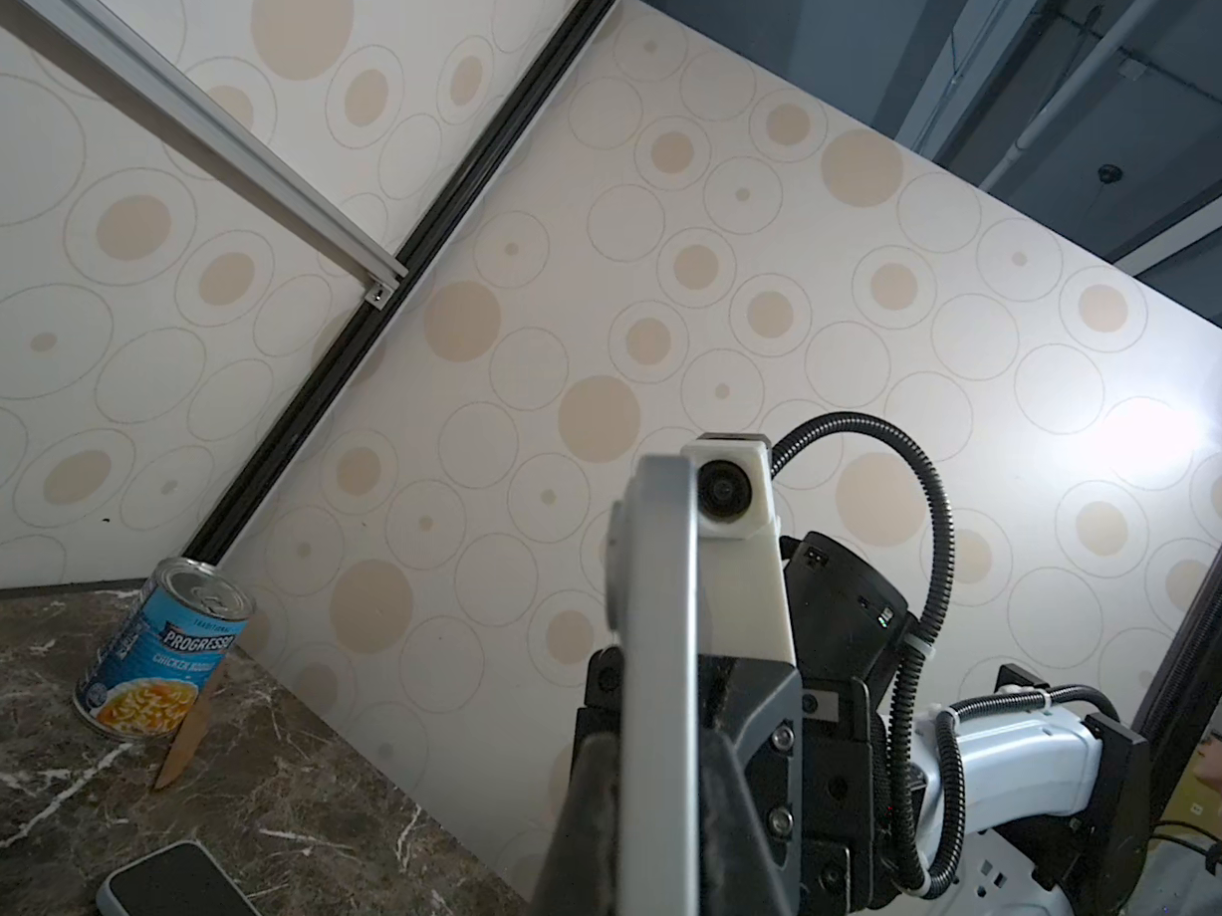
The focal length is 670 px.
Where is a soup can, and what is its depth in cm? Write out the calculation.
Location: (165, 669)
Opposite edges: (123, 625), (208, 683)
Size in the image = sqrt((208 - 123)^2 + (683 - 625)^2) = 103 px
Physical size: about 7.8 cm
Depth = focal length * physical size / size in the image = 670 * 7.8 / 103 = 50.7 cm
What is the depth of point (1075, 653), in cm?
74.8
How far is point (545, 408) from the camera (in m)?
0.844
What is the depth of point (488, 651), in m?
0.798
